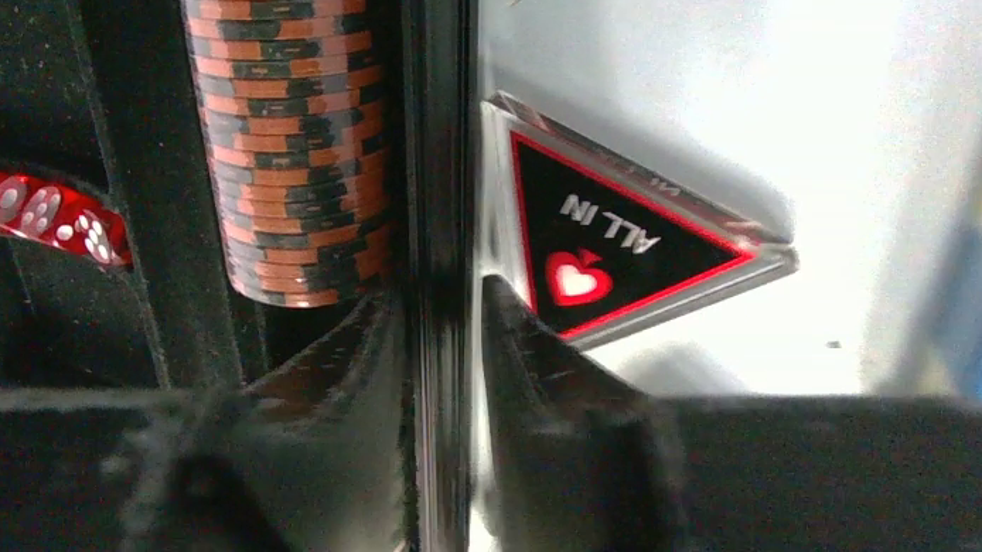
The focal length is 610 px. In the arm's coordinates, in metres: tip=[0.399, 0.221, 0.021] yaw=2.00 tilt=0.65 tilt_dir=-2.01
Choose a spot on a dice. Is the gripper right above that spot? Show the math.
Dice: pixel (7, 204)
Where the gripper would land: (456, 269)
Error right in the picture ≈ -0.141 m
Error up in the picture ≈ 0.006 m
Picture right, in the arm's axes = (cos(yaw), sin(yaw)) = (cos(2.00), sin(2.00)) = (-0.416, 0.909)
Picture up, in the arm's axes = (-sin(yaw), cos(yaw)) = (-0.909, -0.416)
Move = error right × picture right + error up × picture up = -0.141 × (-0.416, 0.909) + 0.006 × (-0.909, -0.416) = (0.053, -0.131) m
Goal = tip + move = (0.399, 0.221) + (0.053, -0.131) = (0.452, 0.090) m
Length of the move = √(0.053² + (-0.131)²) = 0.141 m
Lined up (within 0.02 m)? 0.141 ≥ 0.02, so no
